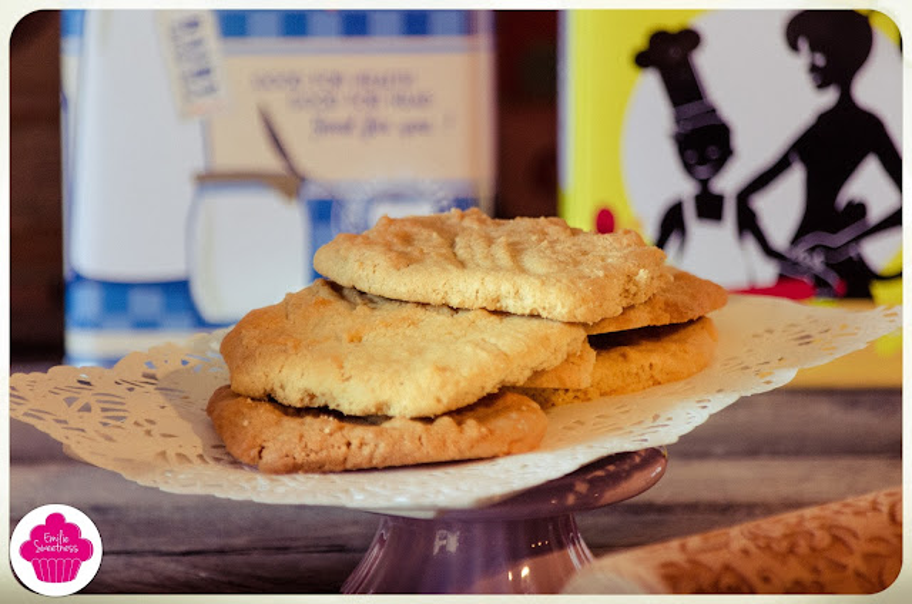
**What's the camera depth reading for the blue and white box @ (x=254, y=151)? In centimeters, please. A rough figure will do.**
39 cm

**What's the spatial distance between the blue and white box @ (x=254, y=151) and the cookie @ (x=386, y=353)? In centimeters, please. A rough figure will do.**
8 cm

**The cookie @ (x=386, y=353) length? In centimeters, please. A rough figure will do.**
8 cm

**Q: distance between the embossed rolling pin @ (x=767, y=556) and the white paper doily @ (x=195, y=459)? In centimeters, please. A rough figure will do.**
15 cm

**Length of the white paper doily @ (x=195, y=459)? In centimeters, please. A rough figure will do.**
21 cm

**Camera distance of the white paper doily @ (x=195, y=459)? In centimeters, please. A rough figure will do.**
34 cm

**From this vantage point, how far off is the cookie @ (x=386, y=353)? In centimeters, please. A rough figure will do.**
34 cm

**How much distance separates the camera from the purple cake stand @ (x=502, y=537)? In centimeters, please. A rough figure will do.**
38 cm

